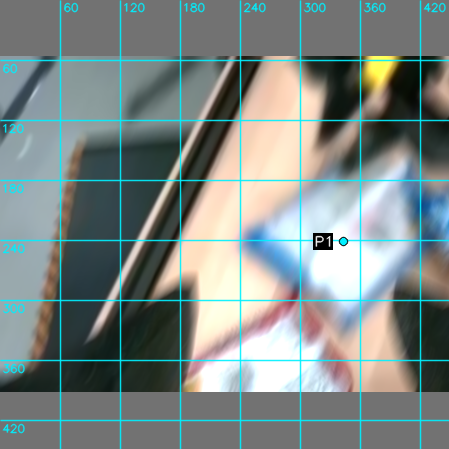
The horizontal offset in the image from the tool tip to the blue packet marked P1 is 6.0 centimetres right.
